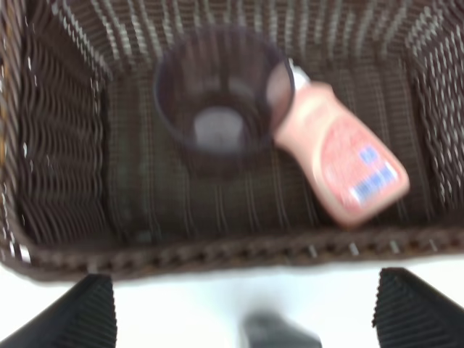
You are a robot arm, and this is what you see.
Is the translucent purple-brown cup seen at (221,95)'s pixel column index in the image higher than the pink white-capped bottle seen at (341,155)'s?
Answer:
No
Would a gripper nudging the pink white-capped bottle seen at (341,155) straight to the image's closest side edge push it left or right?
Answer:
Right
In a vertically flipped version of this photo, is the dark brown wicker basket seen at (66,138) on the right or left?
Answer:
Left
